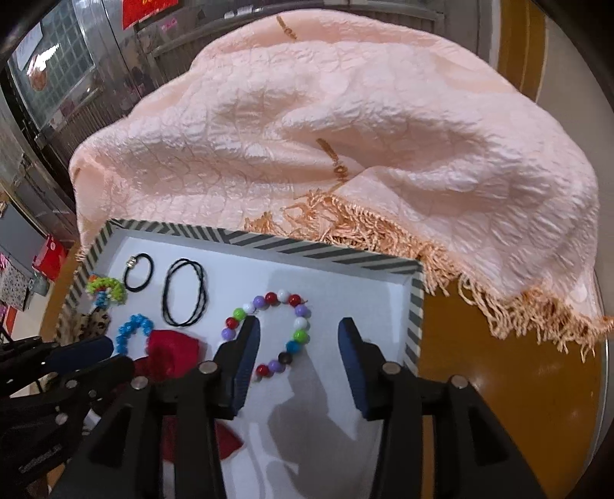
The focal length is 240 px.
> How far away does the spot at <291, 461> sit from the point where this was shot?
11.7 centimetres
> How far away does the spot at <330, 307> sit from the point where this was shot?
17.0 centimetres
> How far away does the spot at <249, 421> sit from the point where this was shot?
13.6 centimetres
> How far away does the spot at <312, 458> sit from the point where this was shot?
11.7 centimetres
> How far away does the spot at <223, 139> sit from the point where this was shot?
18.4 centimetres
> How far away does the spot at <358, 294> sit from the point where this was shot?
17.2 centimetres
